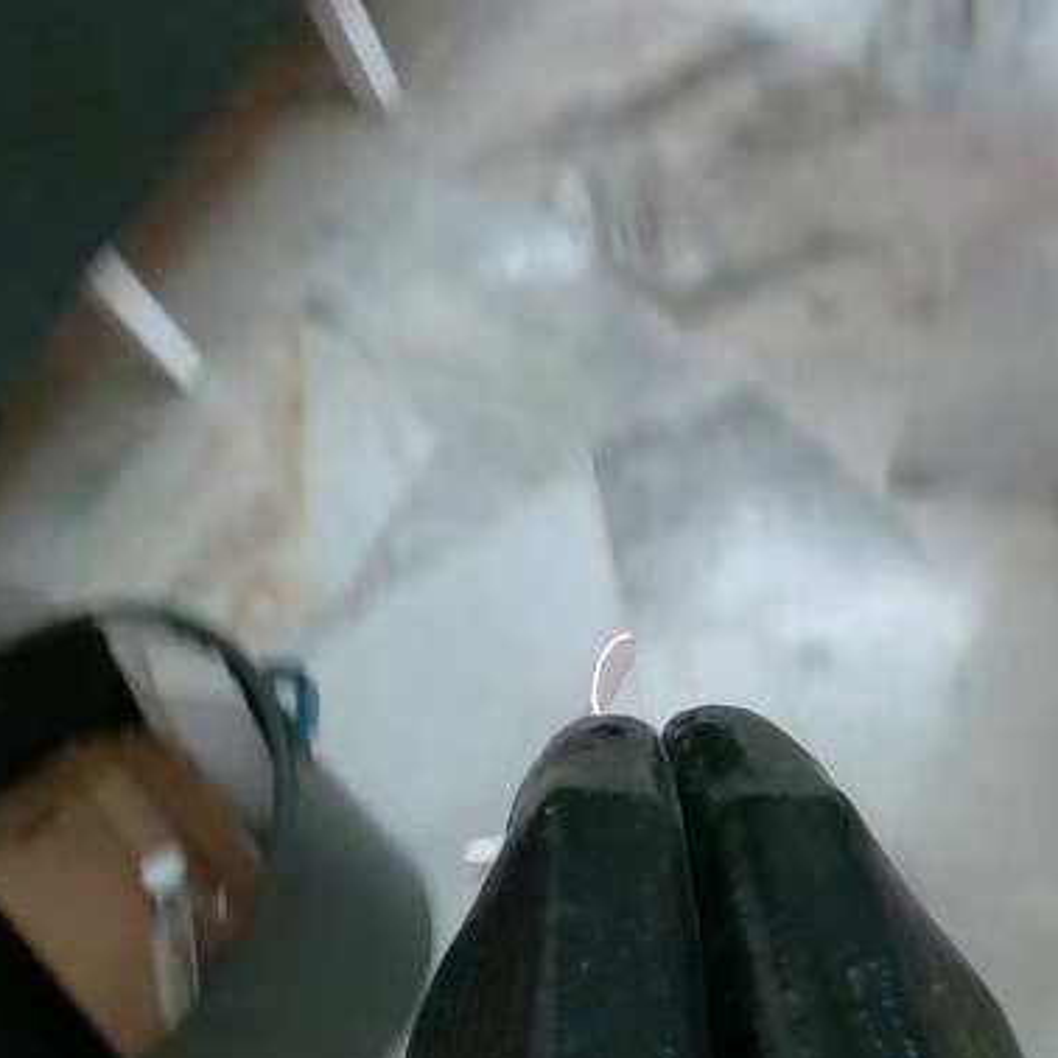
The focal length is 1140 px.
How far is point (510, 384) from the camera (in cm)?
100.6
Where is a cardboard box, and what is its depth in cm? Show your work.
Pixel: (54, 852)
Edge pixels: (38, 953), (222, 802)
Size in pixels = √((222 − 38)² + (953 − 802)²) = 238 px
Physical size ≈ 14.3 cm
Depth = focal length × physical size ÷ size in pixels = 1140 × 14.3 ÷ 238 = 68.5 cm
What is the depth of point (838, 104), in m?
1.037
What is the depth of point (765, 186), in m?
1.019
